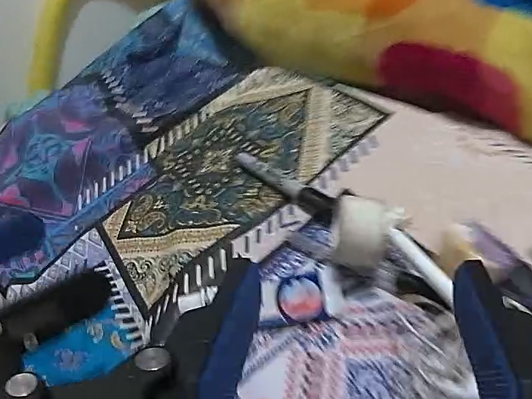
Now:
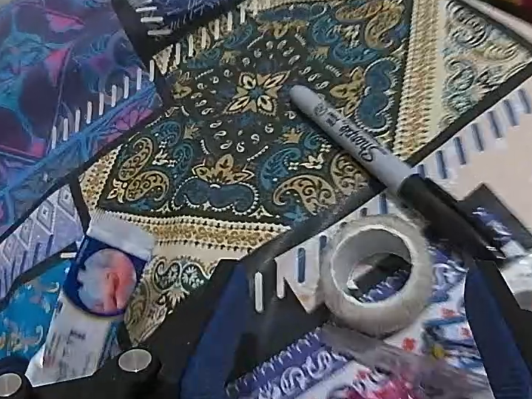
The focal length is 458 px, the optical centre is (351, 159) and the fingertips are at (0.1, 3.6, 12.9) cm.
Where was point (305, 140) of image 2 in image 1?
[246, 182]
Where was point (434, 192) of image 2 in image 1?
[318, 196]
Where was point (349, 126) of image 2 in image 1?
[271, 170]
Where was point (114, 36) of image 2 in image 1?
[119, 133]
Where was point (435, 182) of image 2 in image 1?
[319, 191]
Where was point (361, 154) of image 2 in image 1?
[277, 183]
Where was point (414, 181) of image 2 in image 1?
[306, 191]
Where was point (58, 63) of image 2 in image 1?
[81, 151]
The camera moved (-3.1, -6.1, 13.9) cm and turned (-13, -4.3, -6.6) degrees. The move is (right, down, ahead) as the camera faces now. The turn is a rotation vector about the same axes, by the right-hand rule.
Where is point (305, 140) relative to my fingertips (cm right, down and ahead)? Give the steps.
Same point in image 1: (246, 182)
Lens distortion: small
Without the rotation = (246, 182) rotated by (13, 4.3, 6.6) degrees = (284, 67)
Disparity in y = 67 - 140 = -73 px
Pixels from centre = 67 - 159 = -92 px
Depth = (focal length × move down - pixels from centre × move ahead) / disparity = (458 × (-6.1) - (-92) × 13.9) / (-73) = (-2793.8 - (-1278.8)) / (-73) = -1515 / (-73) = 20.8 cm
Right of the camera = (x - centre x) × depth / focal length = (305 - 351) × 20.8 / 458 = -2.1 cm
Down from the camera = (y - centre y) × depth / focal length = (140 - 159) × 20.8 / 458 = -0.9 cm
From the fingertips = (right, down, depth) - fingertips = (-2.1, -0.9, 20.8) - (0.1, 3.6, 12.9) = (-2.2, -4.5, 7.9) cm
Between the fingers? no
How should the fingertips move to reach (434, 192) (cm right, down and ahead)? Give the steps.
Same point in image 1: (318, 196)
Lens distortion: small
Without the rotation = (318, 196) rotated by (13, 4.3, 6.6) degrees = (354, 90)
Disparity in y = 90 - 192 = -102 px
Pixels from centre = 90 - 159 = -69 px
Depth = (focal length × move down - pixels from centre × move ahead) / disparity = (458 × (-6.1) - (-69) × 13.9) / (-102) = (-2793.8 - (-959.1)) / (-102) = -1834.7 / (-102) = 18.0 cm
Right of the camera = (x - centre x) × depth / focal length = (434 - 351) × 18.0 / 458 = 3.3 cm
Down from the camera = (y - centre y) × depth / focal length = (192 - 159) × 18.0 / 458 = 1.3 cm
From the fingertips = (right, down, depth) - fingertips = (3.3, 1.3, 18.0) - (0.1, 3.6, 12.9) = (3.2, -2.3, 5.1) cm
Between the fingers? no
